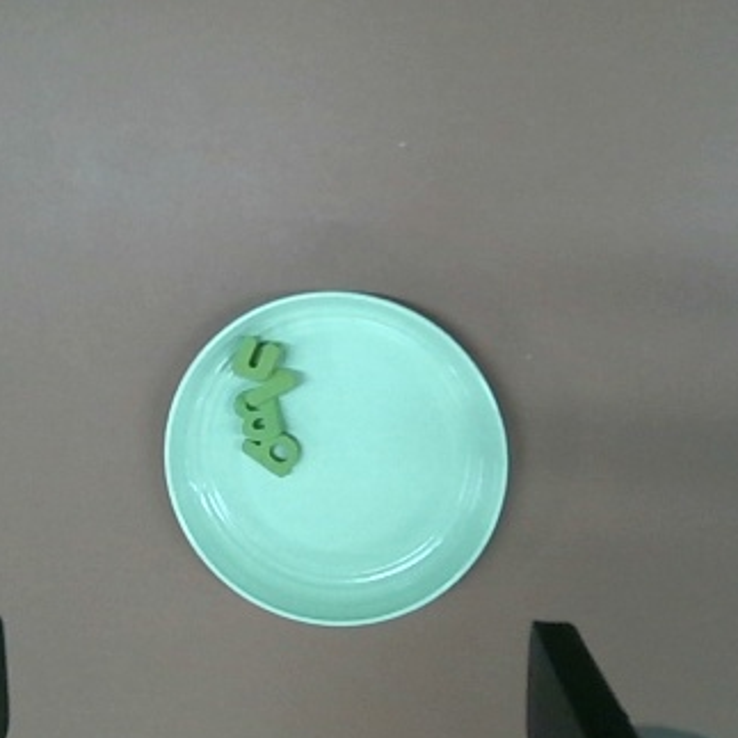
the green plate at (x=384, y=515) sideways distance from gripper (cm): right by 5
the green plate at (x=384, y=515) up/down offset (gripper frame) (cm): down by 8
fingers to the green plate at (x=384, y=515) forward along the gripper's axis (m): 0.37
